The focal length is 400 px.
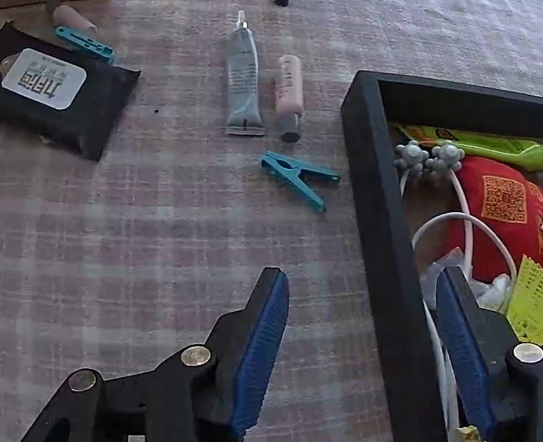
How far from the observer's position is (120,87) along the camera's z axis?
30.1 cm

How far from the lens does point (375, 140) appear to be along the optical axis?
26.4 cm

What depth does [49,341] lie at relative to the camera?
0.242 metres

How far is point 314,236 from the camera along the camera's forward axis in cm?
28.2

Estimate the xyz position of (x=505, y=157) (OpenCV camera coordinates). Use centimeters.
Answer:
(19.9, -5.1, 30.1)

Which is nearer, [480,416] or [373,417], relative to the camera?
[480,416]

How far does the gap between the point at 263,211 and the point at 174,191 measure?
0.068 meters

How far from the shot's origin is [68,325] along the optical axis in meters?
0.247

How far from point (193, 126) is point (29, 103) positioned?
14.0 centimetres

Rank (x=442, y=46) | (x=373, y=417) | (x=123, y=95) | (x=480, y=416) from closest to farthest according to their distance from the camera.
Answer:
(x=480, y=416), (x=373, y=417), (x=123, y=95), (x=442, y=46)

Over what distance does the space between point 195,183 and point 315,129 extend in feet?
0.341

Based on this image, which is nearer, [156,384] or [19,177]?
[156,384]

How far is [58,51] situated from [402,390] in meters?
0.362

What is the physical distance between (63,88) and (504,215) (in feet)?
1.169

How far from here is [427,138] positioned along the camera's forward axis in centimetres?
30.5

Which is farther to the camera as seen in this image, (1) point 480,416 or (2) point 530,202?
(2) point 530,202

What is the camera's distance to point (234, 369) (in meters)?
0.084

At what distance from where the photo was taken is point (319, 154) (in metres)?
0.307

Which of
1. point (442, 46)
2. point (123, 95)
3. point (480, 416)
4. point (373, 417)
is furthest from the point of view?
point (442, 46)

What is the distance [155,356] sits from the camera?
0.245m

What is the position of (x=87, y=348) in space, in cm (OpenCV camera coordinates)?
(-12.7, 8.7, 24.3)

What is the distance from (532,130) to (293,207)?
10.07 inches

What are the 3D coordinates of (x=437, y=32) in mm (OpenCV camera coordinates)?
(182, -212, 391)
